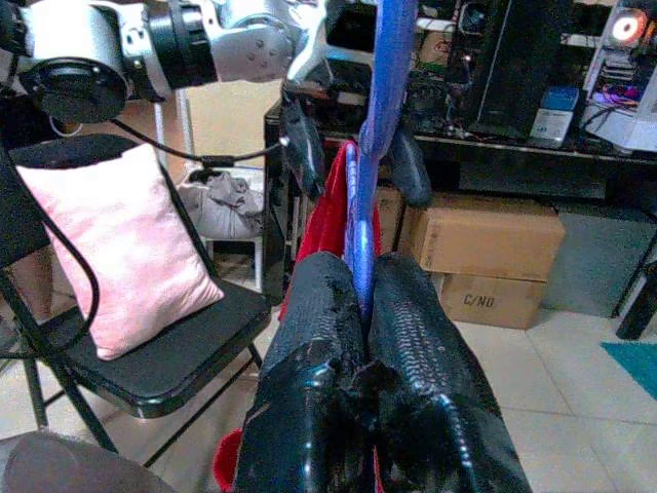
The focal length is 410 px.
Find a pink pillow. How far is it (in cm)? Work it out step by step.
Location: (113, 207)
Endpoints: (92, 165), (162, 329)
Apparent span = √((162 − 92)² + (329 − 165)²) = 178 px
True span ≈ 35.0 cm
Distance = focal length × true span ÷ apparent span = 410 × 35.0 ÷ 178 = 80.6 cm
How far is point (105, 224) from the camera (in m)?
0.79
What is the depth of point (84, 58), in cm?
27.4
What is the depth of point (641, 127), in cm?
107.7
